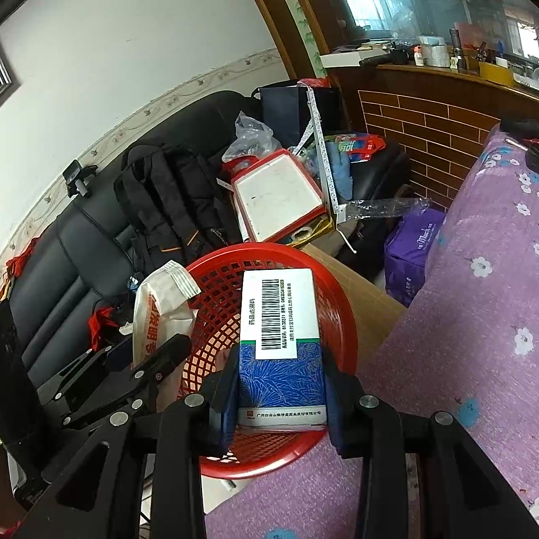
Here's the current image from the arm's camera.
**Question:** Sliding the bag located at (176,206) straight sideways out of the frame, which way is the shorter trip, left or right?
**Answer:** Left

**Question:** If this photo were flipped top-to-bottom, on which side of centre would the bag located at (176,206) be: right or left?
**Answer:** Left

